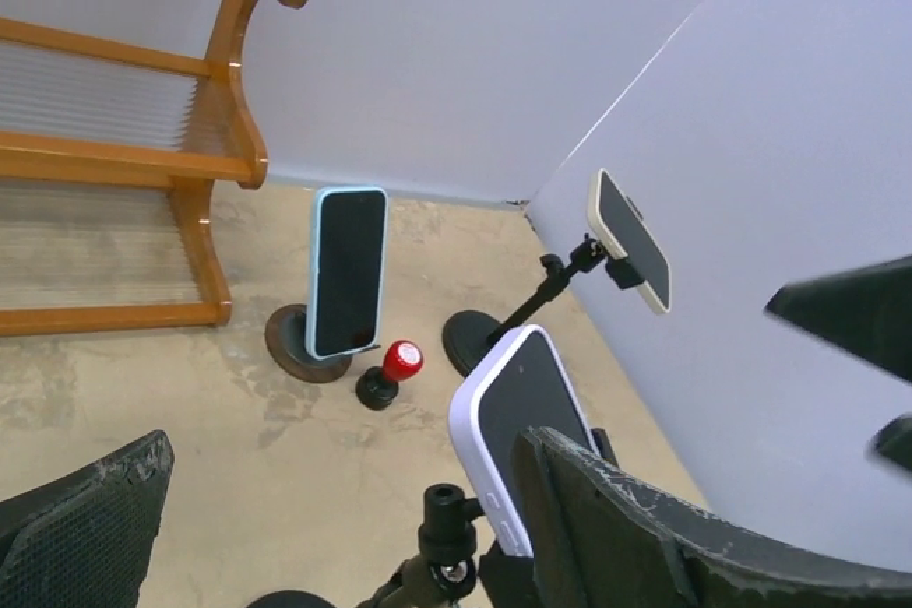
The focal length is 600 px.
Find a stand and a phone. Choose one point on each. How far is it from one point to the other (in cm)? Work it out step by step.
Stand: pixel (305, 369), depth ≈ 58.0 cm
Phone: pixel (349, 215), depth ≈ 50.3 cm
Difference across the image ≈ 14.0 cm
Depth difference = 58.0 - 50.3 = 7.7 cm
Total distance = √(difference across the image² + depth difference²) = √(14.0² + 7.7²) = 16.0 cm
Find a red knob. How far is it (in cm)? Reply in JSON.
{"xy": [404, 357], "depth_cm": 55.6}
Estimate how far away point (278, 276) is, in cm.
64.8
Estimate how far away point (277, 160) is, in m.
0.741
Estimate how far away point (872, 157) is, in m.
0.665
